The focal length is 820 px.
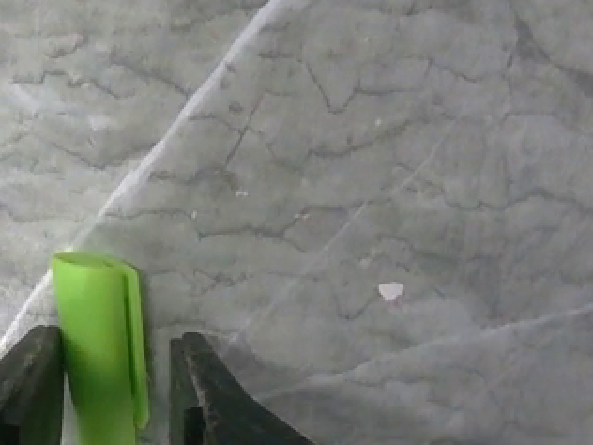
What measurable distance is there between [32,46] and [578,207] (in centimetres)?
9.9

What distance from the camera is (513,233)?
0.500 feet

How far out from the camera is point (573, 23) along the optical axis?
0.475 ft

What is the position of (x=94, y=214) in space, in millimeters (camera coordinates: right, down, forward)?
(-36, -1, 143)

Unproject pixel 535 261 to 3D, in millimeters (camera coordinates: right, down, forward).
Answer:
(41, 7, 154)

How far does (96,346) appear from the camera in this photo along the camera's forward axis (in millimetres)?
143

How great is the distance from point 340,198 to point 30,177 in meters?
0.06

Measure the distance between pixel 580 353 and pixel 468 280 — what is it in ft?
0.08

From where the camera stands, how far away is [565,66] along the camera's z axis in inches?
5.76

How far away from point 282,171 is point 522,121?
0.04 meters

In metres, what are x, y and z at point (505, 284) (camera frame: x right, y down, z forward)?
(0.037, 0.011, 0.155)

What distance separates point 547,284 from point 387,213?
32 mm

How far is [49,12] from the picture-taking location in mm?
134

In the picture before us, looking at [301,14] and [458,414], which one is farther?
[458,414]

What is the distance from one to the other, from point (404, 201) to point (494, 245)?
0.02 meters

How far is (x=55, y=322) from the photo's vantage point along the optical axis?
0.15m

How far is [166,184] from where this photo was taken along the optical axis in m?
0.14

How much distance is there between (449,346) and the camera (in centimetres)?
15.7

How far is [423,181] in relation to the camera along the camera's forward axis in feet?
0.49

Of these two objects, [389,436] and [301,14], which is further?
[389,436]
